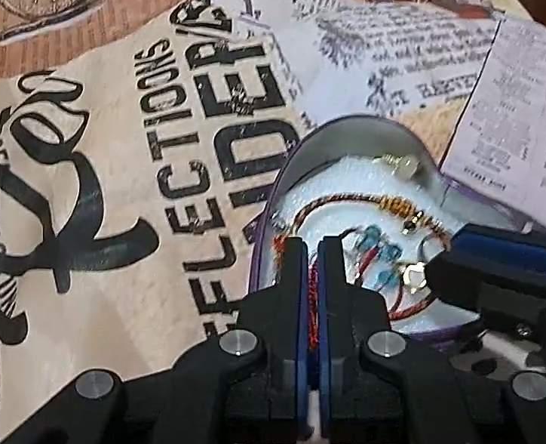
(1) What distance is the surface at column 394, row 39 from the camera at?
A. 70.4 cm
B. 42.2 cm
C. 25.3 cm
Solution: C
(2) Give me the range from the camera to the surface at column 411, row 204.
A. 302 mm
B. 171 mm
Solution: B
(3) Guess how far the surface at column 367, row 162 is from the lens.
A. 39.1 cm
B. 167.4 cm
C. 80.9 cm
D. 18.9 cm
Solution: D
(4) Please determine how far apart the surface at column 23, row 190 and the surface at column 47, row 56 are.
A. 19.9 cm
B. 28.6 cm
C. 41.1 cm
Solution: A
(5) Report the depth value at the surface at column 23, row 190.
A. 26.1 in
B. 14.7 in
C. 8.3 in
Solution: C
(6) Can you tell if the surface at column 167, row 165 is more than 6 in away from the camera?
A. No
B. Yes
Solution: B
